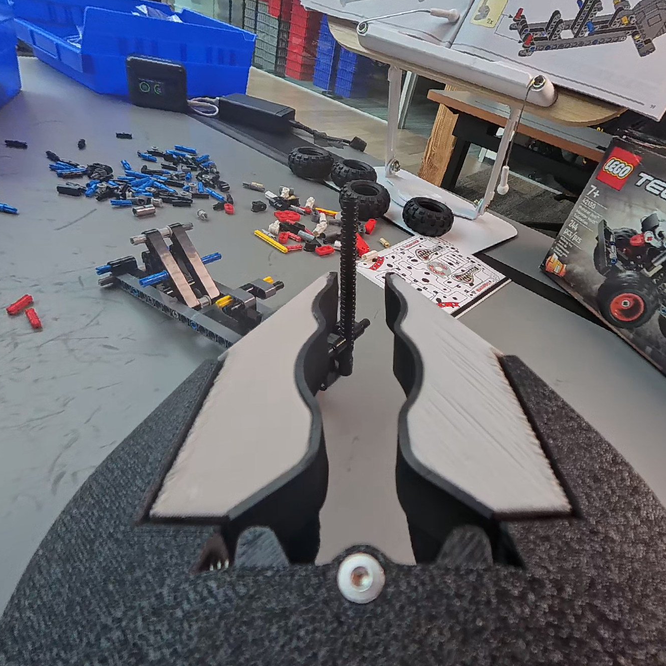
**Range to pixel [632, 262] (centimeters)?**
Around 32.3cm.

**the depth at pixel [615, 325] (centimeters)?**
34.1cm, roughly.

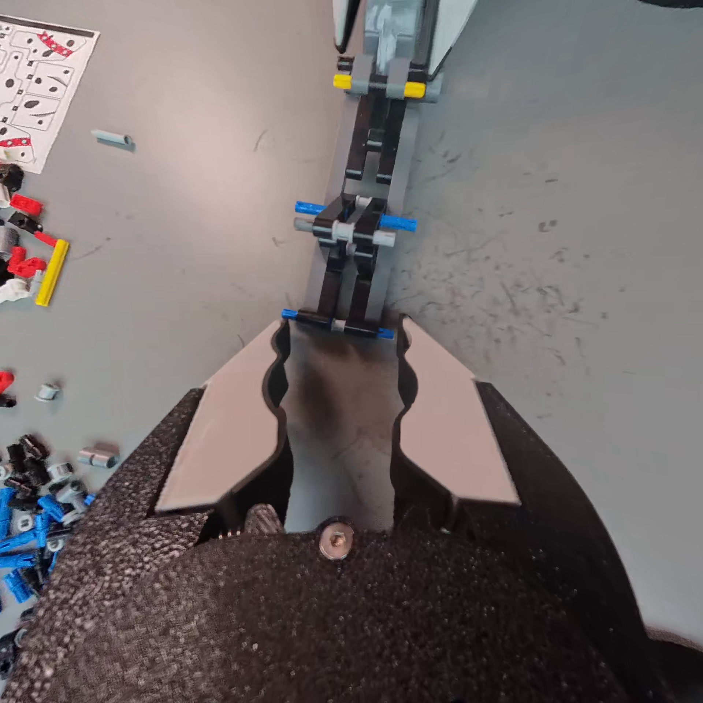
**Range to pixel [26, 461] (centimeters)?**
Around 14.9cm.

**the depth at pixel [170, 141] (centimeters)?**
18.0cm, roughly.

